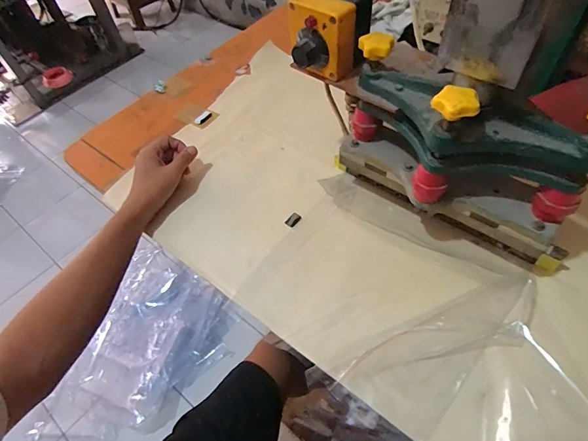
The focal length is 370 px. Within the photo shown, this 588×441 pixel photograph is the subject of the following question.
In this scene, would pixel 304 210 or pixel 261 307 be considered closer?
pixel 261 307

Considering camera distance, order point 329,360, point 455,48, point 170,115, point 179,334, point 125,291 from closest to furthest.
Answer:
point 455,48 < point 329,360 < point 170,115 < point 179,334 < point 125,291

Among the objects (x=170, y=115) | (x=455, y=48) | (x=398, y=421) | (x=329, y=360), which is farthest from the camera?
(x=170, y=115)

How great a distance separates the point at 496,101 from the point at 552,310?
9.99 inches

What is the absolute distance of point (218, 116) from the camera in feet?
2.26

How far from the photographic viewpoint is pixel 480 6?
11.02 inches

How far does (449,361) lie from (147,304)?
1185mm

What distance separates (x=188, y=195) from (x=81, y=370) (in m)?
0.99

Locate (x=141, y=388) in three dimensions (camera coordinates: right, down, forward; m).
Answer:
(-0.457, 0.505, 1.105)

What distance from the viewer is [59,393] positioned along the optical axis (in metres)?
1.18

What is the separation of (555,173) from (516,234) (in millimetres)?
75

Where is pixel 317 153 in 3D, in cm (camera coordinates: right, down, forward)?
(3.8, -10.7, 58.8)

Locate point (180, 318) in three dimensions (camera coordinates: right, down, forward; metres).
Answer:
(-0.390, 0.336, 1.262)

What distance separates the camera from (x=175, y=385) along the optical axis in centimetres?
122.7

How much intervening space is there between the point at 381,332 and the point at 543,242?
0.19 metres

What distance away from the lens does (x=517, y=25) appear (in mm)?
274

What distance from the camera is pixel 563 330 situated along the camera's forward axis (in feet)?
1.35

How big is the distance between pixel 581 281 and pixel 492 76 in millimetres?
293

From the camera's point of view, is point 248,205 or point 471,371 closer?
point 471,371

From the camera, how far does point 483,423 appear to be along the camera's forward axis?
14.10 inches

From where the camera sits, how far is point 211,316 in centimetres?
129.2

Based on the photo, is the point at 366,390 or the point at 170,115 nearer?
the point at 366,390

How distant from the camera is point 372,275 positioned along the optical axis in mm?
447
